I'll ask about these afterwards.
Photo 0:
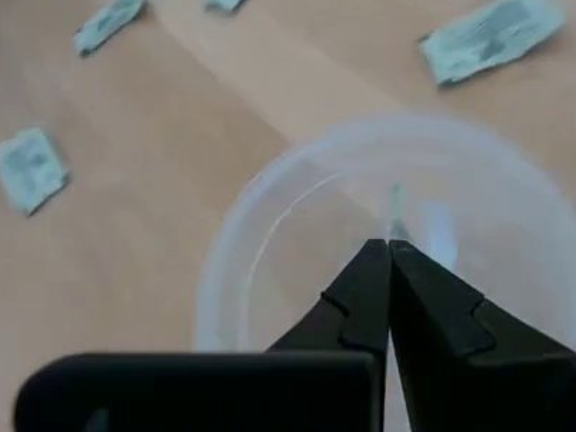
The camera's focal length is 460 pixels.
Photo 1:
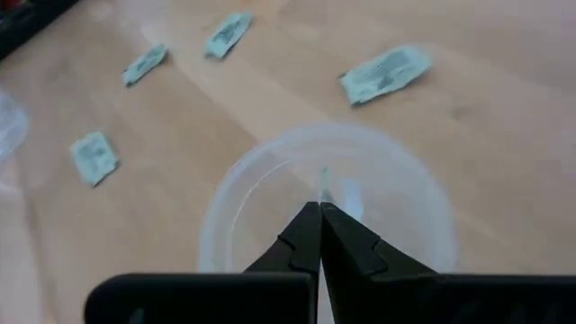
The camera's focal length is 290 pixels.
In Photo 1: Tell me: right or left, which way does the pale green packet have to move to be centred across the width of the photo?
Left
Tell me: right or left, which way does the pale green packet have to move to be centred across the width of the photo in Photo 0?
Left
